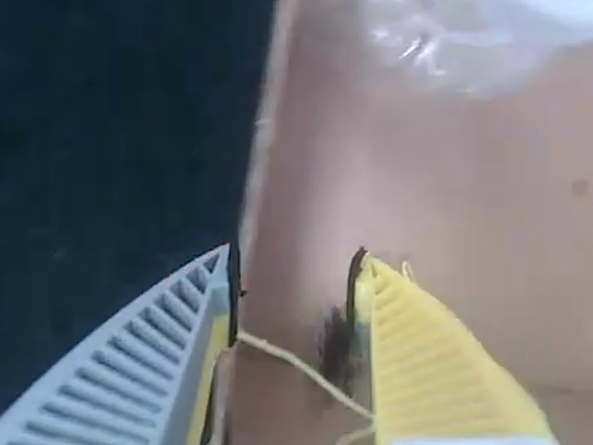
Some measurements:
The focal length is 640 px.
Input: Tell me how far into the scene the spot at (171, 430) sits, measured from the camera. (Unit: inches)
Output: 3.6 inches.
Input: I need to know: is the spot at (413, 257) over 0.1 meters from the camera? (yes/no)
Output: Yes.
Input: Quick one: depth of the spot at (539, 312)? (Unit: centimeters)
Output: 20.4 centimeters.
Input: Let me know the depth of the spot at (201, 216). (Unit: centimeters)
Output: 18.4 centimeters.
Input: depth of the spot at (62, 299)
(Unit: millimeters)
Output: 186 millimeters.
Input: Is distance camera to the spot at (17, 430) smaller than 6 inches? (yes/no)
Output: Yes.
